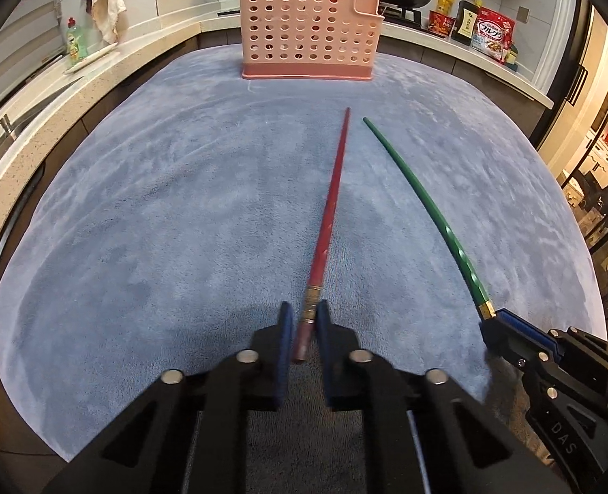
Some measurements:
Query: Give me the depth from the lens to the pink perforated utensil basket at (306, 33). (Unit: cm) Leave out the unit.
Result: 22.2
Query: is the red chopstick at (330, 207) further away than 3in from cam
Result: yes
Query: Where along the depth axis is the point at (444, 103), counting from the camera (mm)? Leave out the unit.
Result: 284
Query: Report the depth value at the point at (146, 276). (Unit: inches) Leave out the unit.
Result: 5.0
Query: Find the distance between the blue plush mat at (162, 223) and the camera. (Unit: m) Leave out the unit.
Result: 0.147
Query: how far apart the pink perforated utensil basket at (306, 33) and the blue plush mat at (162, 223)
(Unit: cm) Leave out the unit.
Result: 27.5
